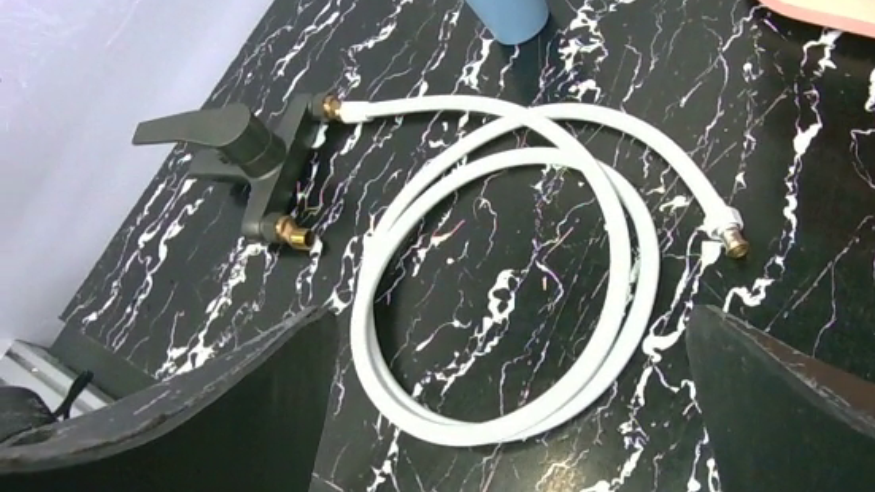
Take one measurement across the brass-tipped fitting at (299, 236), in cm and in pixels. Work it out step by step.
Physical size ~ 4.1 cm
Edge pixels: (275, 224), (313, 243)
Size in pixels = sqrt((313 - 275)**2 + (243 - 224)**2) = 42 px
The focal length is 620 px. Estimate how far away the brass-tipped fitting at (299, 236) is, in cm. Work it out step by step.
Distance from the camera = focal length * physical size / size in pixels = 620 * 4.1 / 42 = 60.5 cm
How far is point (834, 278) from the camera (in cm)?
39.4
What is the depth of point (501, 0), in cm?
56.2
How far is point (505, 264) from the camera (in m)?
0.500
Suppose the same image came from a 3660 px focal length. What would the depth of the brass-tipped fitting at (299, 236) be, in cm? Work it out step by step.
Distance from the camera = focal length * physical size / size in pixels = 3660 * 4.1 / 42 = 357.3 cm
